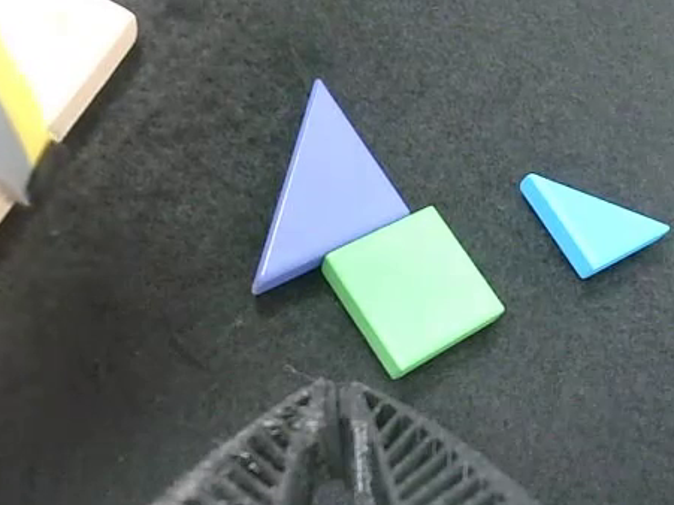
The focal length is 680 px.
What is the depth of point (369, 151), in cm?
19.6
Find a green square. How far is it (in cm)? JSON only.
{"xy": [410, 286], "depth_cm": 17.3}
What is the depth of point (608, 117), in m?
0.226
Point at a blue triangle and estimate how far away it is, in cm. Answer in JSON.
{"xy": [597, 232], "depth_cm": 19.8}
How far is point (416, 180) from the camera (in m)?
0.196
